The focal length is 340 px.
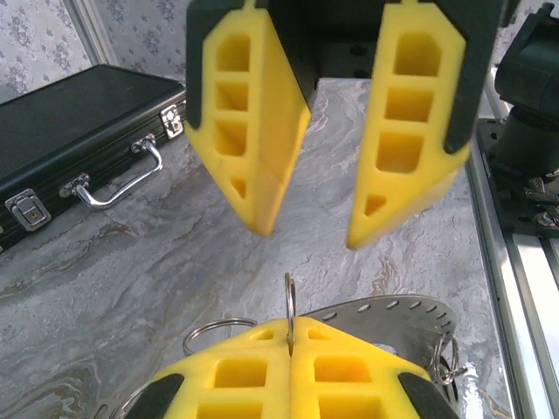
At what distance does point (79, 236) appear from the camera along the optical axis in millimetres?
351

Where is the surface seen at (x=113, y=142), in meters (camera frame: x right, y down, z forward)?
(-0.197, -0.078, 0.393)

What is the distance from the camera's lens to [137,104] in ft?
1.386

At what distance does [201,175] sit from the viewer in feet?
1.356

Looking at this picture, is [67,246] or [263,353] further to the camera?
[67,246]

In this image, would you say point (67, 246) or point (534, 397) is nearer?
point (534, 397)

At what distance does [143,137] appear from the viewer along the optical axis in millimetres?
424

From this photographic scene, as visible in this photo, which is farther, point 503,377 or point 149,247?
point 149,247

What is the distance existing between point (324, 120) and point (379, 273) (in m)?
0.267

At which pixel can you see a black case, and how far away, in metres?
[79,113], 0.414 metres

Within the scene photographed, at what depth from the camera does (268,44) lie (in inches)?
3.73

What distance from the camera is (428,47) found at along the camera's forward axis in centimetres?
8.2

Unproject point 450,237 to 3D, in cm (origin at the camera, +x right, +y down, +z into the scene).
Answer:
(15.3, 2.6, 31.4)

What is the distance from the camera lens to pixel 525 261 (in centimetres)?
29.0

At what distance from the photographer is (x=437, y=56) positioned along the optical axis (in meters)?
0.081

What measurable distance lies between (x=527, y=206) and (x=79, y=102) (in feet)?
1.739

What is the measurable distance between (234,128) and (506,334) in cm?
25.4

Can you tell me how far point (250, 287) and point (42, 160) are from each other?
0.828 feet
